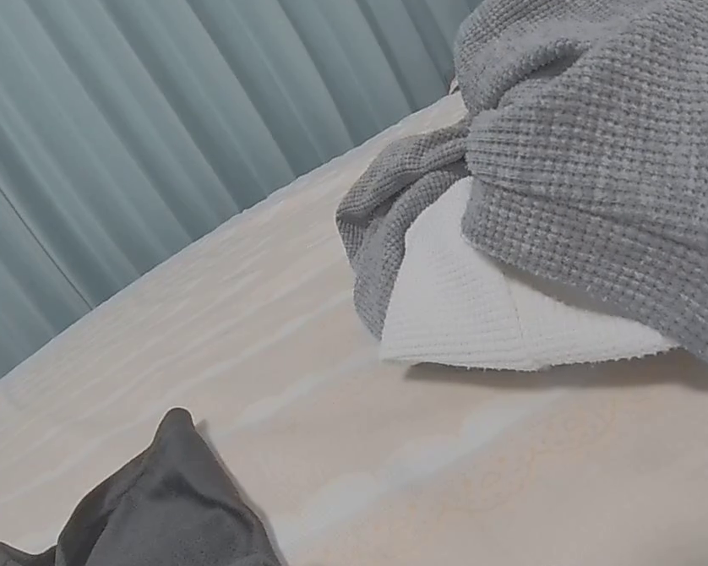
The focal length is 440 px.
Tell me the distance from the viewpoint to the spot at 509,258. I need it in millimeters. Approximately 121 millimeters.
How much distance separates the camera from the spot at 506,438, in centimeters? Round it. I'd say 12 centimeters.
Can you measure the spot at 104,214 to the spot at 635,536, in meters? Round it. I get 1.47 meters.
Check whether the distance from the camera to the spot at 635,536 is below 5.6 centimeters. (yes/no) no
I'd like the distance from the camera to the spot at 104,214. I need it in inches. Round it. It's 50 inches away.
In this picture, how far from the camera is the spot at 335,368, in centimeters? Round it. Somewhere near 20 centimeters.
